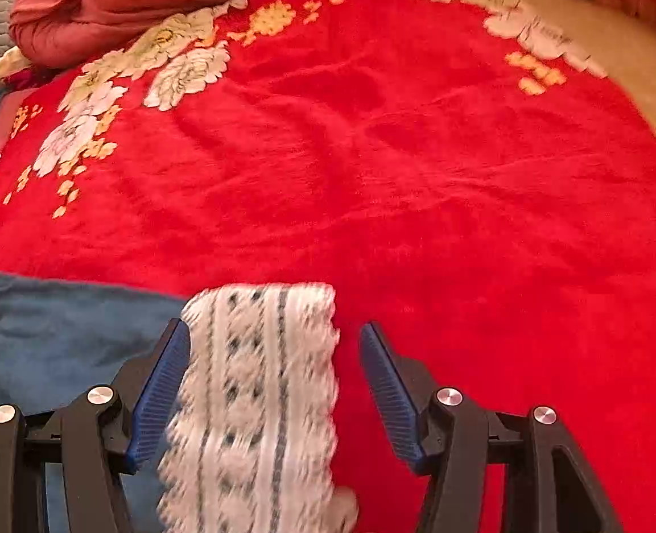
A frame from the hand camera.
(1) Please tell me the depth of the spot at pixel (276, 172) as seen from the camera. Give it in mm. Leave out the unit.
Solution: 206
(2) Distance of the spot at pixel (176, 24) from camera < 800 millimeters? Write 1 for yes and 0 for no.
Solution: 1
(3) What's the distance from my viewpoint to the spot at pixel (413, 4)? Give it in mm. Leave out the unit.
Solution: 275
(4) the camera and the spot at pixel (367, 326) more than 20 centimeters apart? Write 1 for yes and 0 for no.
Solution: 0
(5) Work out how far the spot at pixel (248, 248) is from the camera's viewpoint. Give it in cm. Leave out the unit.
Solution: 18.1
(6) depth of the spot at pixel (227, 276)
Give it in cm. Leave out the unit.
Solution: 17.5
